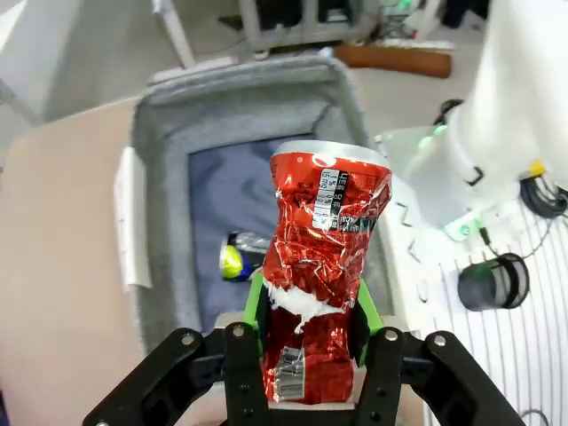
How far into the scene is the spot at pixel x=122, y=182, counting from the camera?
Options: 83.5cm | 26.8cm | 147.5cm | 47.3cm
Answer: 26.8cm
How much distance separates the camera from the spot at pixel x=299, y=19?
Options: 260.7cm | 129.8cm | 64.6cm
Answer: 129.8cm
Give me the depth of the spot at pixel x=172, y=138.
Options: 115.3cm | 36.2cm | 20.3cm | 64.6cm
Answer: 36.2cm
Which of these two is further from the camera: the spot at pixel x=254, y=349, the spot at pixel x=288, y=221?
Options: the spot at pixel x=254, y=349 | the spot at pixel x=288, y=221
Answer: the spot at pixel x=288, y=221
